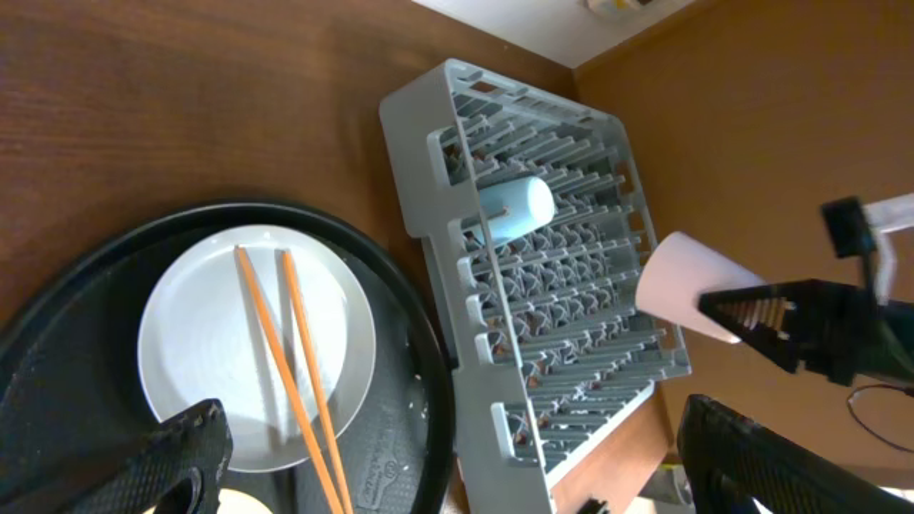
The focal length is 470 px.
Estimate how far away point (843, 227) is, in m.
0.326
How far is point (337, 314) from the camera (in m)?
0.425
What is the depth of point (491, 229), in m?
0.535
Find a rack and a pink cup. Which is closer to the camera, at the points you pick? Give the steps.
Rack: pixel (573, 329), depth ≈ 68.4 cm
Pink cup: pixel (691, 286), depth ≈ 38.5 cm
Compare the depths: 38.5 < 68.4
Closer to the camera: pink cup
